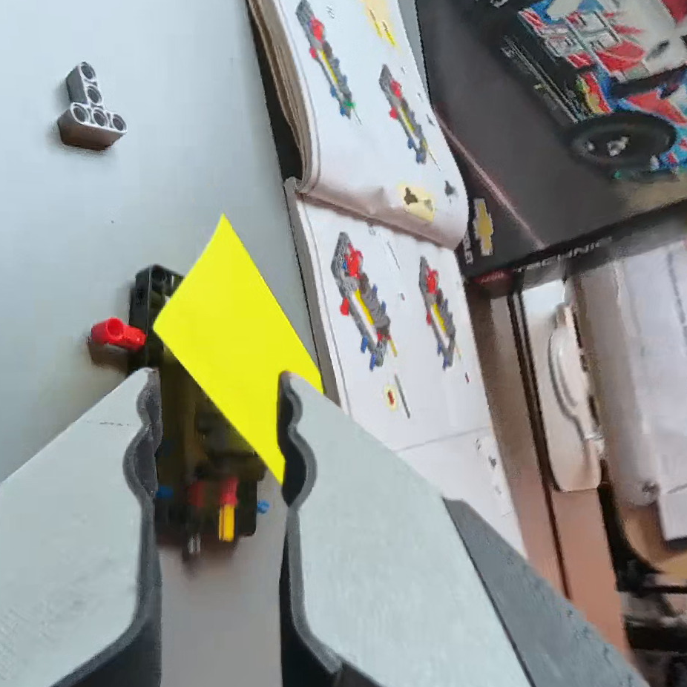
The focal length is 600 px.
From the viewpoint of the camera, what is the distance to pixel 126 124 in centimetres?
22.2

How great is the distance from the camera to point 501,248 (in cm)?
45.7

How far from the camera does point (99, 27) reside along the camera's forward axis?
223mm

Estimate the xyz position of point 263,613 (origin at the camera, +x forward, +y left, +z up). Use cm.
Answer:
(21.1, 3.0, -10.3)

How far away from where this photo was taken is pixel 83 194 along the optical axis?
0.20 m

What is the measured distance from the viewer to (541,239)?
444 millimetres

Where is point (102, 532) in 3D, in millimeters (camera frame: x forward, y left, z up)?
(79, 35, -27)

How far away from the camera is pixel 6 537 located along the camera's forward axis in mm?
74

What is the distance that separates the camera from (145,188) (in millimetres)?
220

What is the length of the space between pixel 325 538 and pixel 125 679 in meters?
0.03

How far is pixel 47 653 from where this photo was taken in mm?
59

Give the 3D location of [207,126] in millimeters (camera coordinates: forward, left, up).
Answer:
(263, 61, 90)

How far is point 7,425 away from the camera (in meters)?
0.15
